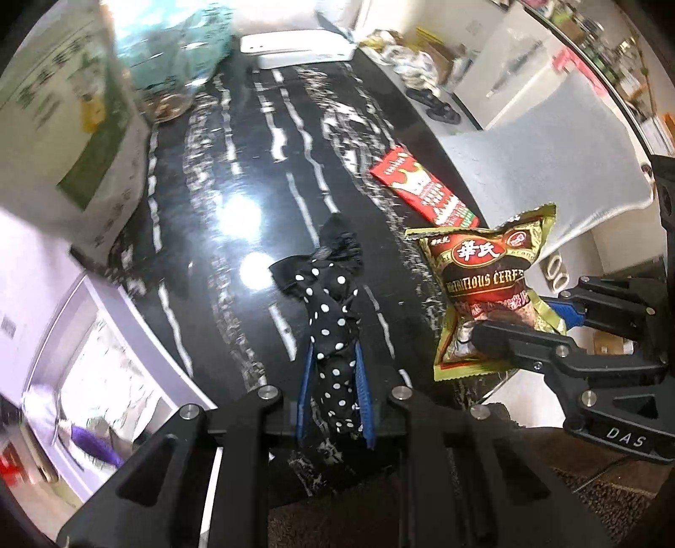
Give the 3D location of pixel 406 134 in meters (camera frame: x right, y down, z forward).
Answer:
(0.092, -0.183, 0.290)

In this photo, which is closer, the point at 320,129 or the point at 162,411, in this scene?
the point at 162,411

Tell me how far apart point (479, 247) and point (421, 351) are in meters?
0.15

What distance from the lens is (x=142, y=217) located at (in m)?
0.23

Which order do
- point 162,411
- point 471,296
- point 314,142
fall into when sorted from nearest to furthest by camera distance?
point 471,296 < point 162,411 < point 314,142

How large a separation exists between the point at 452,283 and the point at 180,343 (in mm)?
236

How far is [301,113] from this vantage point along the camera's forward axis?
0.911 feet

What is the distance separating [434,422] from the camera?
6.2cm

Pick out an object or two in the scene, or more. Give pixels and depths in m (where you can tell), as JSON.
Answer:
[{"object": "black marble table", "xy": [253, 202], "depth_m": 0.248}, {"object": "black bow scrunchie", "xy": [338, 245]}, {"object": "black polka-dot scrunchie", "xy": [333, 329]}]

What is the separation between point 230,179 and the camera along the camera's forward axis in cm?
25.0

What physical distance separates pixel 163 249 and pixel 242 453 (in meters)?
0.25

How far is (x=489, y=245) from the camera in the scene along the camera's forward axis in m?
0.12

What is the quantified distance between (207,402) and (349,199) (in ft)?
0.81

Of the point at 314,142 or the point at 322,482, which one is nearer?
the point at 322,482

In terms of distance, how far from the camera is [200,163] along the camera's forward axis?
0.820 ft

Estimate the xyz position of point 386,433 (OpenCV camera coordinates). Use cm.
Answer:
(1.5, 4.4, 6.3)

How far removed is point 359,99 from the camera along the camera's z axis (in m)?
0.29

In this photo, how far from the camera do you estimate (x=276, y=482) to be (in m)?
0.20
